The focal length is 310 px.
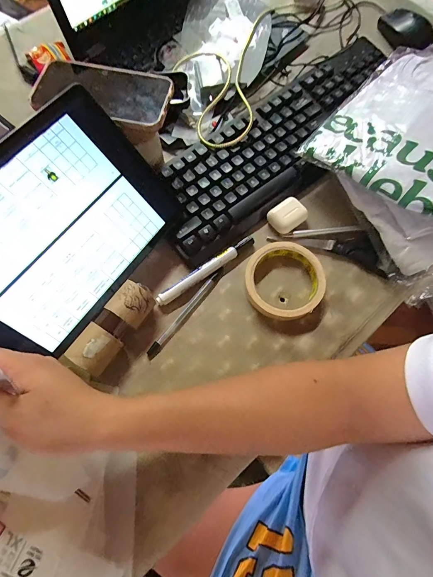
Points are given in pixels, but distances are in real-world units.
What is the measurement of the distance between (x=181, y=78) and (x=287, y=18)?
0.238 meters

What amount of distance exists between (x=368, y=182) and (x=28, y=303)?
1.267 feet

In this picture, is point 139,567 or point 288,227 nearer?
point 139,567

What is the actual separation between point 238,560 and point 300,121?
648mm

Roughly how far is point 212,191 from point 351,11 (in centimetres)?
43.5

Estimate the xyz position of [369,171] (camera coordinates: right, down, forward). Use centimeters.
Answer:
(17.4, -13.3, 34.9)

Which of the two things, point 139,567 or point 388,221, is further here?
point 388,221

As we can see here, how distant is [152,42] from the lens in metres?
0.485

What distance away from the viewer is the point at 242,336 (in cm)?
36.2

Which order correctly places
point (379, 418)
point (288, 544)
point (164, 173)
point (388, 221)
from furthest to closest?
1. point (288, 544)
2. point (164, 173)
3. point (388, 221)
4. point (379, 418)

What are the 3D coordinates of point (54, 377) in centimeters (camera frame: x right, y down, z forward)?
(-12.9, 7.1, 24.5)

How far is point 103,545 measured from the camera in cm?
28.5

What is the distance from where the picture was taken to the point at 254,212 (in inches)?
15.80

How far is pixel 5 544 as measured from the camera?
280 mm

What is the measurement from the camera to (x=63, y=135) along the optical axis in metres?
0.295

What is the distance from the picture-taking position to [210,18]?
50.0cm

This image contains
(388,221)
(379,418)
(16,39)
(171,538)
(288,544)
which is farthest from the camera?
(16,39)

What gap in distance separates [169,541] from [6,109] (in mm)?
614

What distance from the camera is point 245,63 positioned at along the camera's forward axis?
1.564 feet

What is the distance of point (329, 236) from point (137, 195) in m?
0.245

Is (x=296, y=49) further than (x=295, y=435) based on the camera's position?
Yes

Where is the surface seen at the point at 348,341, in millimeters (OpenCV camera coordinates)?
(158, 63, 365)

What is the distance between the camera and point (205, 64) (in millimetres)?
454
